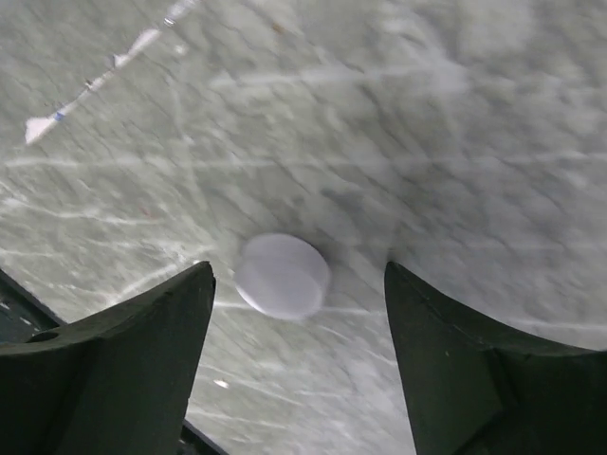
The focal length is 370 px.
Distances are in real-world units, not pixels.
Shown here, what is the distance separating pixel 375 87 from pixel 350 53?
0.012m

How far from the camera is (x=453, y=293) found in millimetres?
151

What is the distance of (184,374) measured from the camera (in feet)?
0.386

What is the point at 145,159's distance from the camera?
0.146 m

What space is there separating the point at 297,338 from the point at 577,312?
12.4cm

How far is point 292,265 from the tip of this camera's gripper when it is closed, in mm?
13

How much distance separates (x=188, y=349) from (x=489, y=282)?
113 mm

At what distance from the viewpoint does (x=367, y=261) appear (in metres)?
0.151

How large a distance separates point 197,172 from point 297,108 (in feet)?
0.162

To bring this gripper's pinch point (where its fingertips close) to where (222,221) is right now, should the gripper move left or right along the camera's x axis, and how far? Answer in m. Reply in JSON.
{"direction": "left", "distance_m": 0.032}

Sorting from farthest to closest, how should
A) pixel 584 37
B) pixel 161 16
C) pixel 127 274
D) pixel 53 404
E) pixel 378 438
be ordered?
pixel 378 438 → pixel 127 274 → pixel 161 16 → pixel 584 37 → pixel 53 404

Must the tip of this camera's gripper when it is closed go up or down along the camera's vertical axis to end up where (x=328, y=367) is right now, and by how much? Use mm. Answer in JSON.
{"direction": "down", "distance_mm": 59}

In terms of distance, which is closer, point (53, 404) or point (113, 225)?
point (53, 404)

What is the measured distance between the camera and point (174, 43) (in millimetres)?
116

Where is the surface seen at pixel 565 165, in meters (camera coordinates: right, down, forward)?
(0.077, -0.018, 0.111)

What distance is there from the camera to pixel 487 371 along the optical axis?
2.41 inches

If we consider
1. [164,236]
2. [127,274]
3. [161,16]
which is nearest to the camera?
[161,16]

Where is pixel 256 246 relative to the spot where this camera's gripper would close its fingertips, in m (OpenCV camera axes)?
(-0.018, -0.009, 0.011)

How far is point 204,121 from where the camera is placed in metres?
0.130

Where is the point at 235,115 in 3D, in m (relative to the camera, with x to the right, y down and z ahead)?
(-0.025, -0.037, 0.126)

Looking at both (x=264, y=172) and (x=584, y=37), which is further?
(x=264, y=172)

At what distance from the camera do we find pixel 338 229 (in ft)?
0.476

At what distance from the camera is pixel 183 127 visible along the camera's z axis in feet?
0.438

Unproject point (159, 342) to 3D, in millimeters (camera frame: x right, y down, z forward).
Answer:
(-40, 31, 99)

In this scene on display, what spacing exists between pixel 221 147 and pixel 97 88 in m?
0.049

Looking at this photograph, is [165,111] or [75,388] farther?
[165,111]

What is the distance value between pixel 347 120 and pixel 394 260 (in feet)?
0.195
